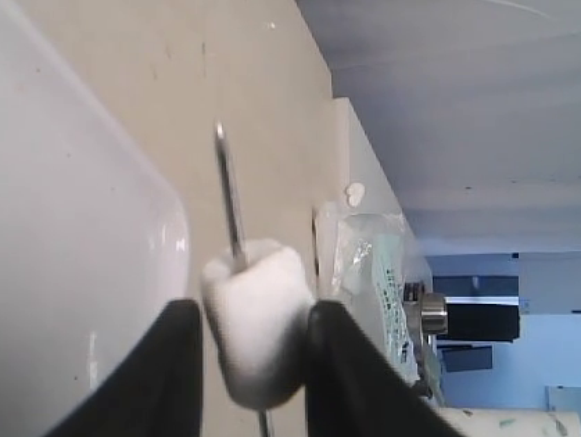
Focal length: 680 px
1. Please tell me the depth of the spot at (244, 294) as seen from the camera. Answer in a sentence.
It's 0.122 metres away.
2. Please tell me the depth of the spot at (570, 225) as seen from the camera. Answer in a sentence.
It's 1.690 metres away.
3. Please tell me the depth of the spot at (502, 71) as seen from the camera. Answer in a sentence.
It's 1.045 metres away.
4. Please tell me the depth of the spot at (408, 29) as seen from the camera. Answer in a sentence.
It's 0.941 metres away.
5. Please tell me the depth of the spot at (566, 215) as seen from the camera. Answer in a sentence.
It's 1.629 metres away.
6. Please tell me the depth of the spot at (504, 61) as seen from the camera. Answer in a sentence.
It's 1.019 metres away.
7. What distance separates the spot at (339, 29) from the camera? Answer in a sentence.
It's 0.944 metres away.
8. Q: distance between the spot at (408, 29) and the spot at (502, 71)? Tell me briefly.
Straight line: 0.192 metres.
